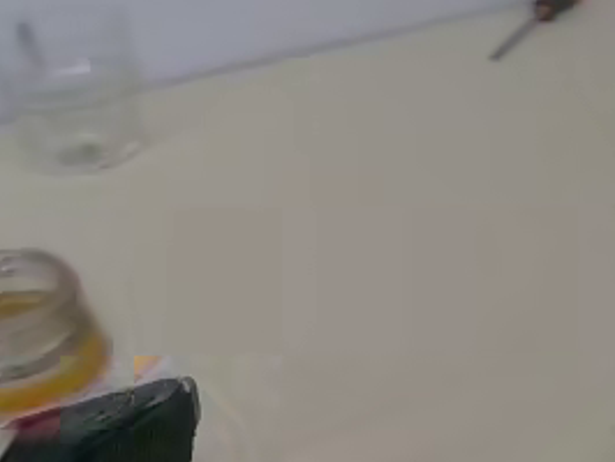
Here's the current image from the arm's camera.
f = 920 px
- Can you tell how far pixel [241, 366] is from the camera, in meters?
- 0.379m
- how much deeper in the frame is pixel [512, 70] than pixel [569, 453]
Use meters.
- 0.331m
- Is pixel [1, 79] out past 0.7m from the camera? True or false?
- false
- How far is pixel [276, 412] from me, looking through this camera, in meters?
- 0.352m
- Pixel [232, 437] is how far from the camera, in meters?
- 0.341m
- Estimate the real-world distance between pixel [569, 453] and pixel [232, 437]. Use meters.
- 0.124m
